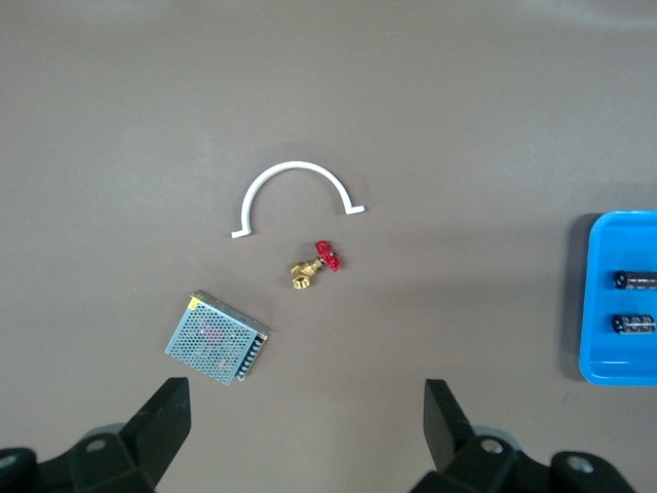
(1) left or right to line up w/ the red-handled brass valve?
Solution: left
(2) Give the along-axis distance from the fingertip plane to the red-handled brass valve. (Unit: cm)
Solution: 42
